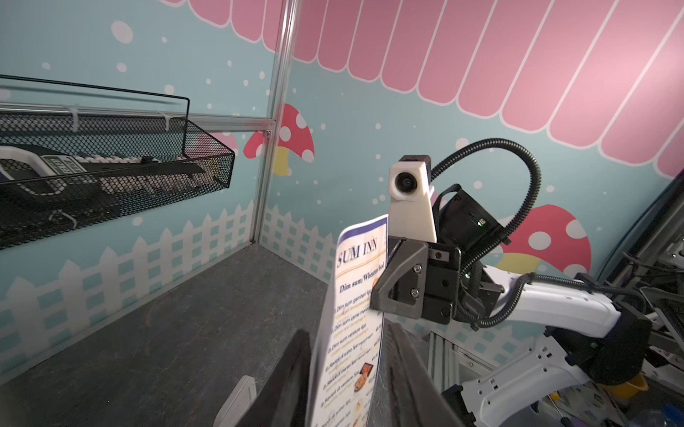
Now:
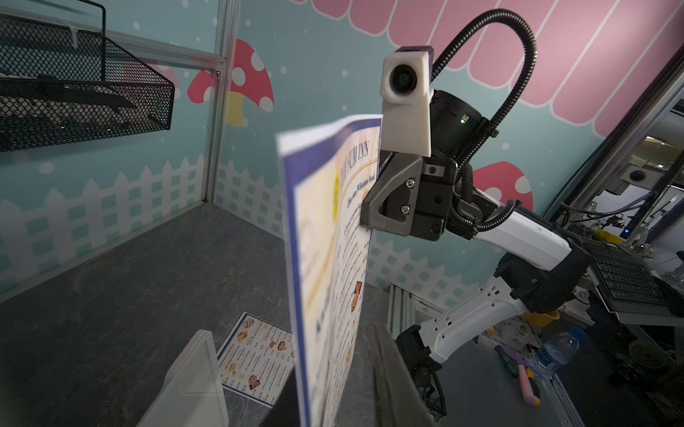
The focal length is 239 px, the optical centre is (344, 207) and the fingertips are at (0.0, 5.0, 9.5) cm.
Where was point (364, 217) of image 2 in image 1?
[374, 302]
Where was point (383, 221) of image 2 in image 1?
[393, 306]
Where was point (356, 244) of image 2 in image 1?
[364, 326]
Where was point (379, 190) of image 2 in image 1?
[388, 278]
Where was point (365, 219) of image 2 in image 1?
[375, 304]
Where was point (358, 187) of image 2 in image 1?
[367, 276]
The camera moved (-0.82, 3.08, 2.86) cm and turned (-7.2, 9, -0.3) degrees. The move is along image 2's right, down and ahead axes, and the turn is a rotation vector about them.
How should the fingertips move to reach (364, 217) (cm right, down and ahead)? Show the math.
Match in image 1: (374, 302)
Lens distortion: small, but non-square pixels can throw off triangulation
Depth ≈ 15.3 cm
Right of the camera = (x − centre x) × depth / focal length = (364 − 344) × 15.3 / 239 = 1.3 cm
Down from the camera = (y − centre y) × depth / focal length = (217 − 207) × 15.3 / 239 = 0.6 cm
From the fingertips = (right, down, depth) − fingertips = (1.3, 0.6, 15.3) − (0.0, 5.0, 9.5) = (1.3, -4.4, 5.8) cm
Between the fingers? no
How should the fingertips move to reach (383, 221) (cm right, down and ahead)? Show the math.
Match in image 1: (393, 306)
Lens distortion: small, but non-square pixels can throw off triangulation
Depth ≈ 17.3 cm
Right of the camera = (x − centre x) × depth / focal length = (383 − 344) × 17.3 / 239 = 2.8 cm
Down from the camera = (y − centre y) × depth / focal length = (221 − 207) × 17.3 / 239 = 1.0 cm
From the fingertips = (right, down, depth) − fingertips = (2.8, 1.0, 17.3) − (0.0, 5.0, 9.5) = (2.8, -4.0, 7.8) cm
Between the fingers? no
